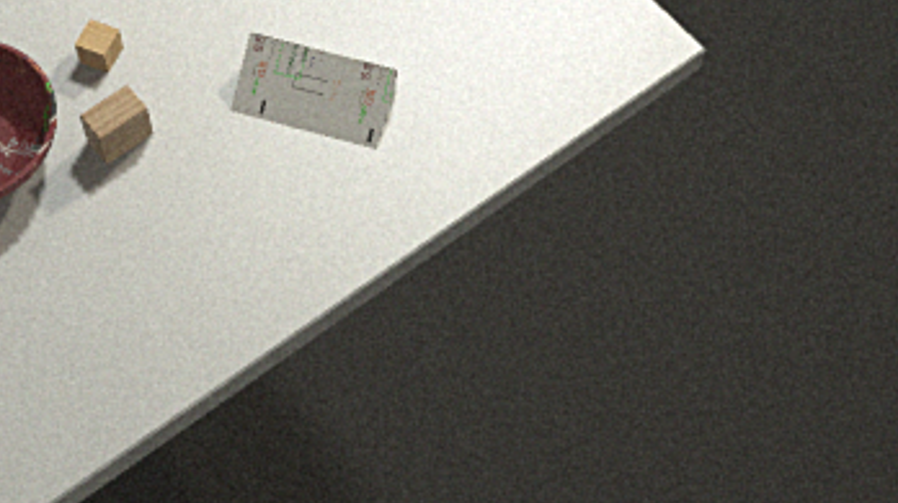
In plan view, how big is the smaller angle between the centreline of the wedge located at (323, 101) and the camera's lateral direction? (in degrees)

15 degrees

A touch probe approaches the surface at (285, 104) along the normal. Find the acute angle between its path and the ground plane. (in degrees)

56 degrees

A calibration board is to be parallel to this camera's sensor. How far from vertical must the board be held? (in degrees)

64 degrees

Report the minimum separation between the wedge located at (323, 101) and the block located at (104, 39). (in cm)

9.8 cm

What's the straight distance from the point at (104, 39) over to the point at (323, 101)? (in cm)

17.4 cm

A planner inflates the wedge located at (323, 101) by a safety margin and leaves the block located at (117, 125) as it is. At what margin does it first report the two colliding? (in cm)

6.0 cm

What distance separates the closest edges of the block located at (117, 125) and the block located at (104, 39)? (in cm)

4.0 cm

